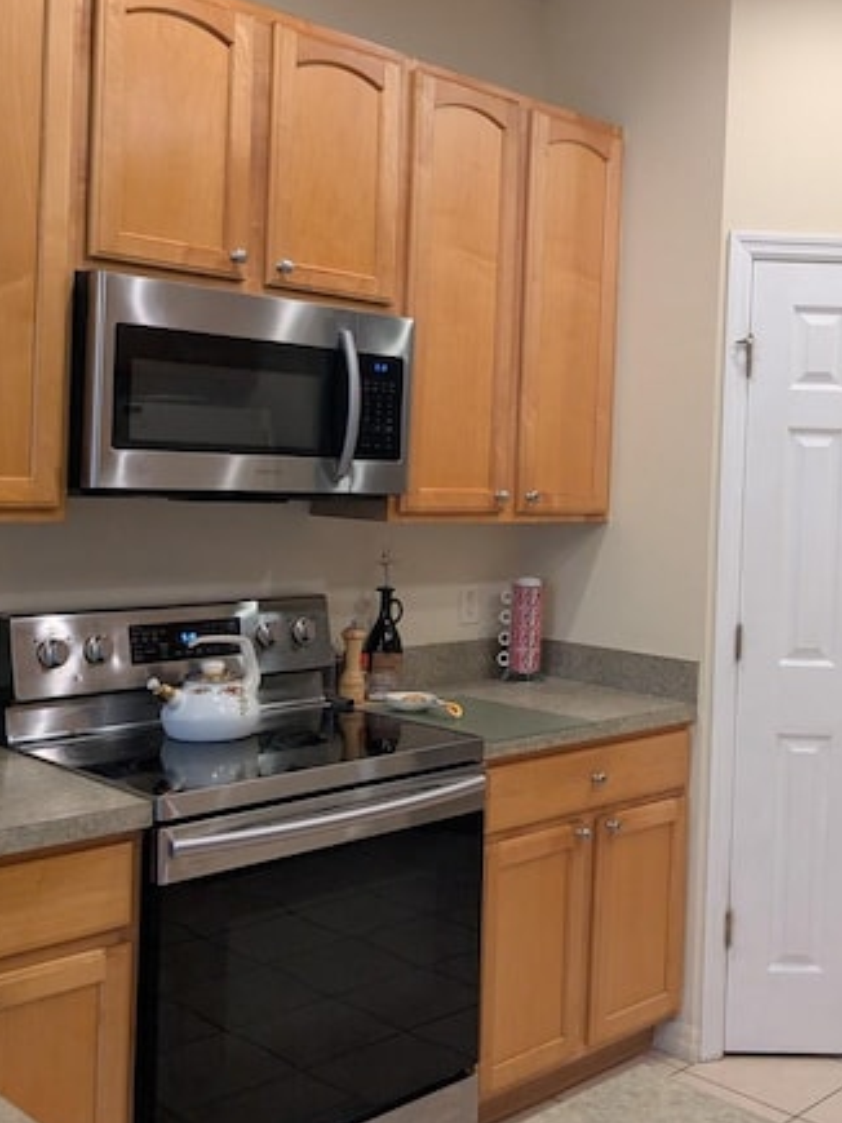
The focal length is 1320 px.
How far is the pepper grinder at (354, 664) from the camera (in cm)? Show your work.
Opposite edges: (354, 624), (353, 704)
True size ~ 19.0 cm
Apparent size = sqrt((354 - 353)**2 + (704 - 624)**2) = 80 px
Distance from the camera = focal length * true size / apparent size = 1320 * 19.0 / 80 = 313.5 cm
